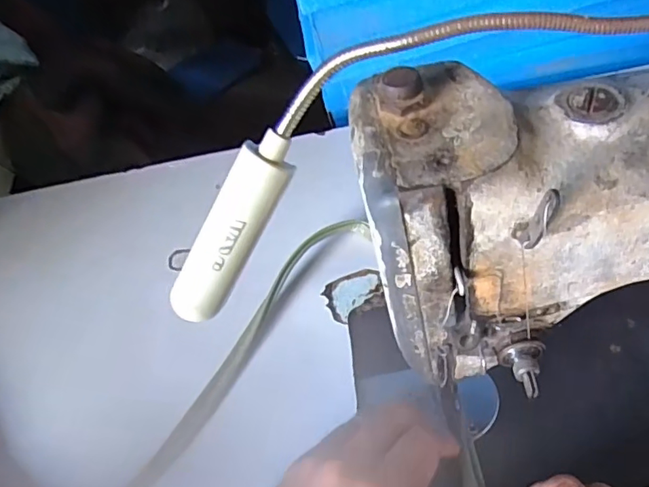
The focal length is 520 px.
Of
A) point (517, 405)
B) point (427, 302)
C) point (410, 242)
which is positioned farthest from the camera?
point (517, 405)

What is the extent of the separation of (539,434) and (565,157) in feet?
0.763

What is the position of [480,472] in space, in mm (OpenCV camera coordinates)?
(101, 148, 318)

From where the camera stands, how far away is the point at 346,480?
26.3 cm

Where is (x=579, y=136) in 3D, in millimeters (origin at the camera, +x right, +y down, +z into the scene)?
(91, -39, 173)

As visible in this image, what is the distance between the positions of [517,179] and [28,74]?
35.29 inches

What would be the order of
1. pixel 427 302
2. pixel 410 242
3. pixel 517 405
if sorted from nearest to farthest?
pixel 410 242
pixel 427 302
pixel 517 405

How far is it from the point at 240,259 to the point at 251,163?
0.136ft

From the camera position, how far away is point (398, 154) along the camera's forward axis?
0.582 feet

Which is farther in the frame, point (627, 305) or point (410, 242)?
point (627, 305)

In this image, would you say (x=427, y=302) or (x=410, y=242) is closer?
(x=410, y=242)

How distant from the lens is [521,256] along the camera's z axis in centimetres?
18.9

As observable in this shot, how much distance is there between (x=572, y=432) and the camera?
32.2 cm

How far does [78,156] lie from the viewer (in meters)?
0.913

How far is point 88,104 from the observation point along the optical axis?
939 millimetres

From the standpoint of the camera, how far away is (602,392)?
33.0 centimetres

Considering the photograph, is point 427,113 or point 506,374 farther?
point 506,374

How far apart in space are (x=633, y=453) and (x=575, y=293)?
171mm

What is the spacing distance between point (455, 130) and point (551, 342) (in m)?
0.245

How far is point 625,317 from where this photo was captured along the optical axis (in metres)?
0.357

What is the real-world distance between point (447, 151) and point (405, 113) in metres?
0.025

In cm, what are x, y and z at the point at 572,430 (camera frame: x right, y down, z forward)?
(16.8, 12.8, 32.3)

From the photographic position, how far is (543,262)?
0.192 metres
